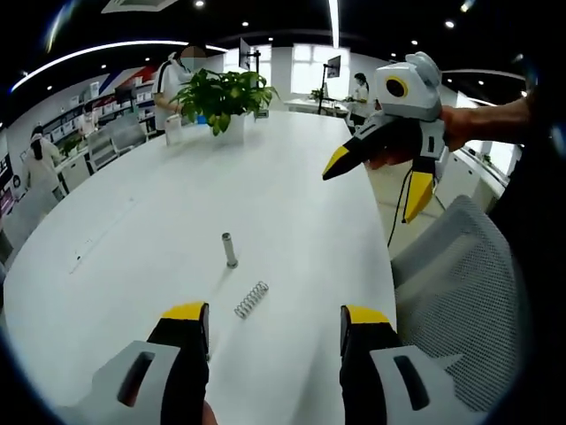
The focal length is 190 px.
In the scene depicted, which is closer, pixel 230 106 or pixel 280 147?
pixel 230 106

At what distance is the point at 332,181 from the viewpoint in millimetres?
467

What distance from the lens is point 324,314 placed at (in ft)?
0.675

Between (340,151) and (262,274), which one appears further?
(262,274)

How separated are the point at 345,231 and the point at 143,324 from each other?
0.354 metres

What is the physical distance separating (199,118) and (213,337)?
1.372 metres

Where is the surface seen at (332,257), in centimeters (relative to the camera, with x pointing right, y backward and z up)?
(8.5, -27.8, -5.6)

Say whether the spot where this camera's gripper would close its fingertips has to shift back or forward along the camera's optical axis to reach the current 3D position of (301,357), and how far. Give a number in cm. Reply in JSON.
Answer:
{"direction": "forward", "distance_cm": 4.9}

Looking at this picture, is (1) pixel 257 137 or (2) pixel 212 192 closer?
(2) pixel 212 192

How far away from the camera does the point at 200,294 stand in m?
0.219

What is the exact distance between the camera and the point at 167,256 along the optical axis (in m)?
0.263

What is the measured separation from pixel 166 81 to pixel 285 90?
187.26 inches

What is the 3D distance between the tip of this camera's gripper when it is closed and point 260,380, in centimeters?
11.3

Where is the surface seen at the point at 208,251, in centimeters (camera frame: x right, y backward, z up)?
(-11.0, -27.8, -4.8)

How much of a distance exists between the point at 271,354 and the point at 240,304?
0.074m

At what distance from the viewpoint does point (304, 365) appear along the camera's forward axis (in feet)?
0.514

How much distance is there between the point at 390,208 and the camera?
69.91 inches

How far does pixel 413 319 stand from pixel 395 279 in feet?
0.259

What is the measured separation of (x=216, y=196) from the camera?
40.0cm

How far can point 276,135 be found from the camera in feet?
2.664

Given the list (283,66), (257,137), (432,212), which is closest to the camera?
(257,137)

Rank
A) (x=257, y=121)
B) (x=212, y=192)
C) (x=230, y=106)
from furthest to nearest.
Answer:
1. (x=257, y=121)
2. (x=230, y=106)
3. (x=212, y=192)

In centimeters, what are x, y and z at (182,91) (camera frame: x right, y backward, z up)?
(-34.8, -49.6, 47.0)

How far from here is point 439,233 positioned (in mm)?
199

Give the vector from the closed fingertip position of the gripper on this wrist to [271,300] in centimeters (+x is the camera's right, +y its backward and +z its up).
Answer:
(-1.3, -10.5, -4.2)

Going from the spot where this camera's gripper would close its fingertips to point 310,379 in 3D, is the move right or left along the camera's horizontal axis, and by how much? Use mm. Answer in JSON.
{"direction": "right", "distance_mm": 31}

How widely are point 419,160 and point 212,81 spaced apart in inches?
26.37
